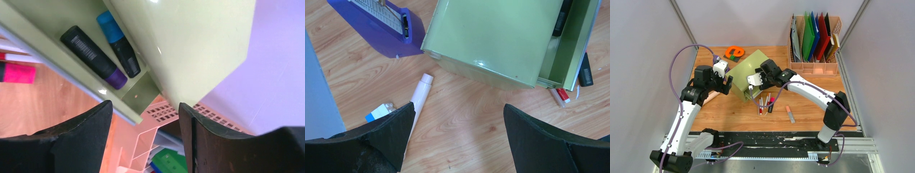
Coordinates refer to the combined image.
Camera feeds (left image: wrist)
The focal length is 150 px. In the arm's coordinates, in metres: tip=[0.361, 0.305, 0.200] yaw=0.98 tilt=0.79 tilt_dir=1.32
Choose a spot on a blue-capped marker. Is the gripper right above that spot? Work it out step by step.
Blue-capped marker: pixel (118, 43)
Going straight down, the gripper lands at: (101, 71)
Gap right in the picture ~ 0.032 m
Gap up in the picture ~ 0.028 m
Picture right, in the arm's axes = (cos(yaw), sin(yaw)) = (cos(0.98), sin(0.98)) = (0.557, 0.830)
Picture up, in the arm's axes = (-sin(yaw), cos(yaw)) = (-0.830, 0.557)
Move = gap right * picture right + gap up * picture up = 0.032 * (0.557, 0.830) + 0.028 * (-0.830, 0.557) = (-0.005, 0.042) m
New position = tip + move = (0.361, 0.305) + (-0.005, 0.042) = (0.356, 0.347) m
Length of the move = sqrt((-0.005)**2 + 0.042**2) = 0.042 m
Lined up (within 0.02 m)? 0.042 >= 0.02, so no
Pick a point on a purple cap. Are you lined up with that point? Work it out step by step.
Purple cap: pixel (116, 79)
Going straight down, the gripper lands at: (101, 71)
Gap right in the picture ~ 0.018 m
Gap up in the picture ~ -0.020 m
Picture right, in the arm's axes = (cos(yaw), sin(yaw)) = (cos(0.98), sin(0.98)) = (0.557, 0.830)
Picture up, in the arm's axes = (-sin(yaw), cos(yaw)) = (-0.830, 0.557)
Move = gap right * picture right + gap up * picture up = 0.018 * (0.557, 0.830) + (-0.020) * (-0.830, 0.557) = (0.027, 0.004) m
New position = tip + move = (0.361, 0.305) + (0.027, 0.004) = (0.388, 0.309) m
Length of the move = sqrt(0.027**2 + 0.004**2) = 0.027 m
Lined up (within 0.02 m)? 0.027 >= 0.02, so no
